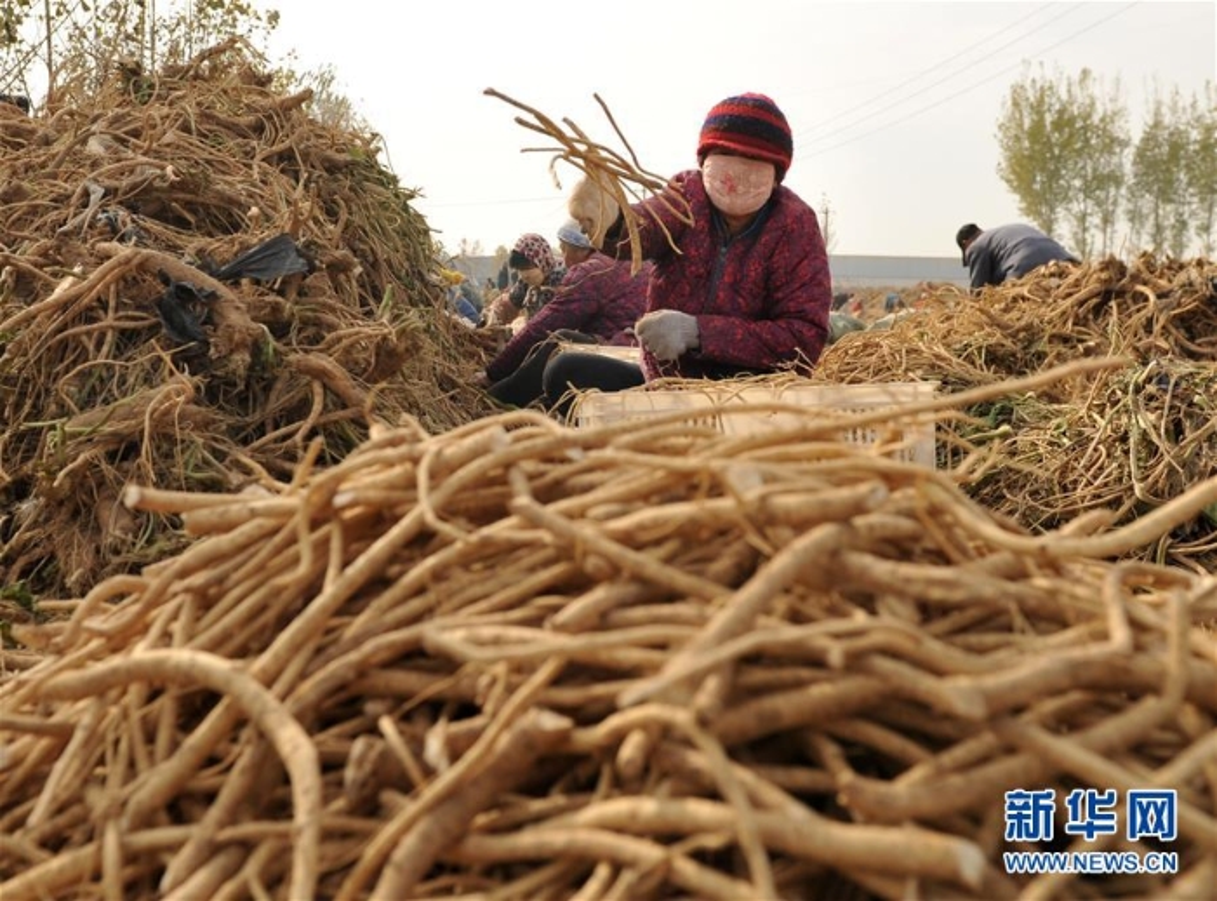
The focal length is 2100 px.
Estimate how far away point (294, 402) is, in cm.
451.8
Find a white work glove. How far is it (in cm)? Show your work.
Position in the image: (593, 209)
Edge pixels: (583, 178), (602, 247)
Size in the image = sqrt((602 - 583)**2 + (247 - 178)**2) = 72 px
Physical size ~ 16.2 cm
Distance = focal length * physical size / size in the image = 2100 * 16.2 / 72 = 472.5 cm
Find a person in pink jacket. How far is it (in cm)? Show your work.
Position in the image: (717, 261)
Edge pixels: (661, 376), (783, 115)
Size in the image = sqrt((783 - 661)**2 + (376 - 115)**2) = 288 px
Physical size ~ 66.7 cm
Distance = focal length * physical size / size in the image = 2100 * 66.7 / 288 = 486.4 cm
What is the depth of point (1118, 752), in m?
2.646
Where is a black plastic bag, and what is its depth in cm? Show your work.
Position in the image: (266, 261)
Edge pixels: (212, 273), (301, 254)
Size in the image = sqrt((301 - 212)**2 + (273 - 254)**2) = 91 px
Physical size ~ 20.0 cm
Distance = focal length * physical size / size in the image = 2100 * 20.0 / 91 = 461.5 cm
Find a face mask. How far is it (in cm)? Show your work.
Position in the image: (738, 183)
Edge pixels: (701, 174), (772, 192)
Size in the image = sqrt((772 - 701)**2 + (192 - 174)**2) = 73 px
Physical size ~ 16.8 cm
Distance = focal length * physical size / size in the image = 2100 * 16.8 / 73 = 483.3 cm
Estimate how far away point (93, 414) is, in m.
4.293
